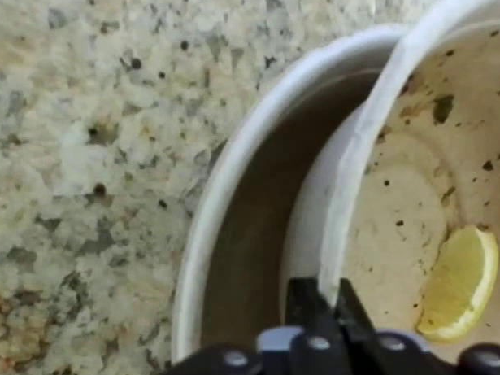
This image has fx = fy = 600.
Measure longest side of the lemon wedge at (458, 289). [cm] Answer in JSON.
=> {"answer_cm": 5.5}
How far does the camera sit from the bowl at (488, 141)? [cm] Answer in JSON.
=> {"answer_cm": 26.8}
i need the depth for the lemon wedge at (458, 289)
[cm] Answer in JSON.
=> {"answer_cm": 27.5}
